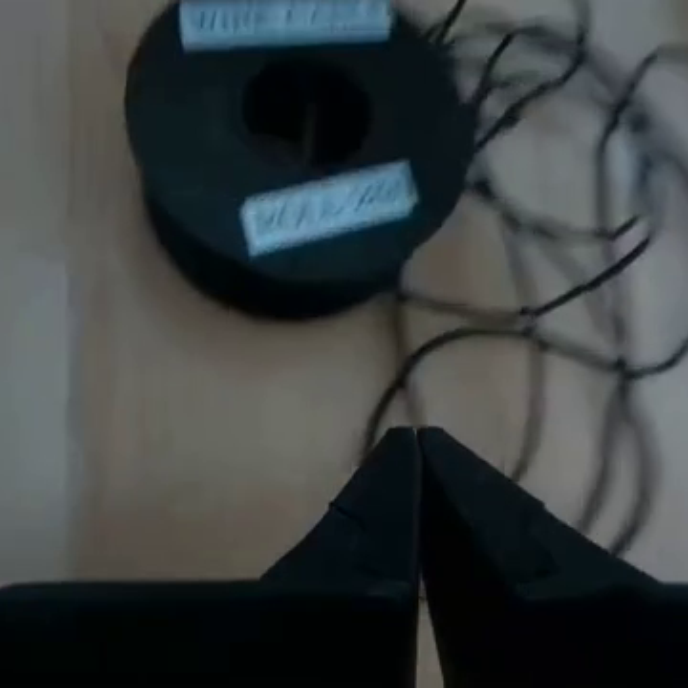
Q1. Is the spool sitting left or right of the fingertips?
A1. left

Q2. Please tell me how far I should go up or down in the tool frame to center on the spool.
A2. up 5.0 cm

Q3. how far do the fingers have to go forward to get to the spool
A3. 3.6 cm

